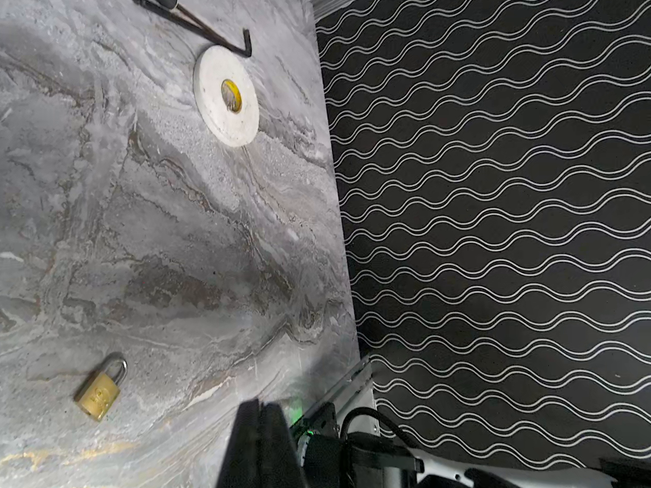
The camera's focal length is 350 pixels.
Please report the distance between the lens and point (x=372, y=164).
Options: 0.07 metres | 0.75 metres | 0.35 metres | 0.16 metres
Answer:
0.75 metres
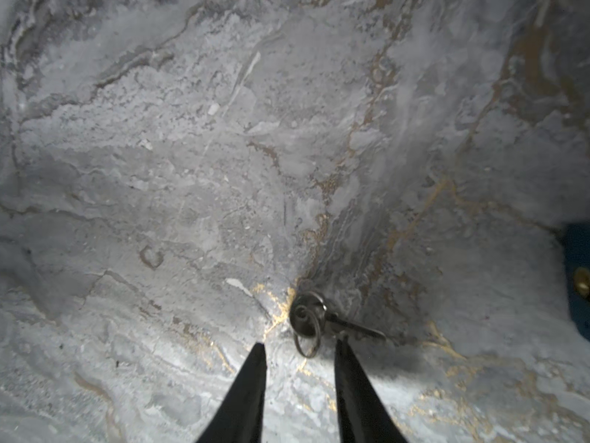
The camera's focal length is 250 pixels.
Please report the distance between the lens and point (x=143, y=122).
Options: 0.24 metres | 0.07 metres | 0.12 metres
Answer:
0.12 metres
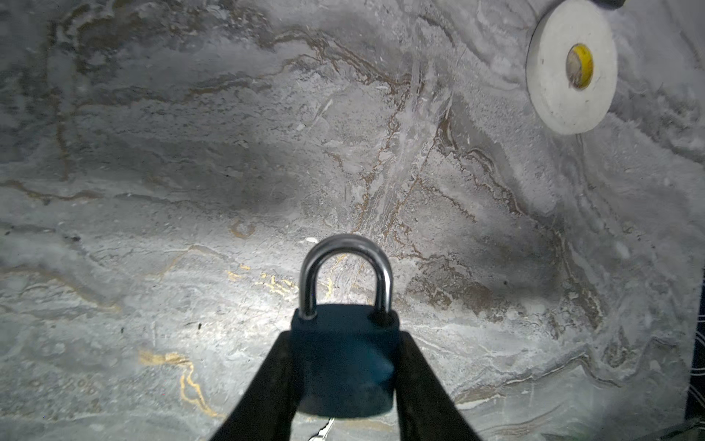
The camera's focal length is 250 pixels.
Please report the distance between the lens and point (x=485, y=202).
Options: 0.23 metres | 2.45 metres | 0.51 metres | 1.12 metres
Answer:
0.23 metres
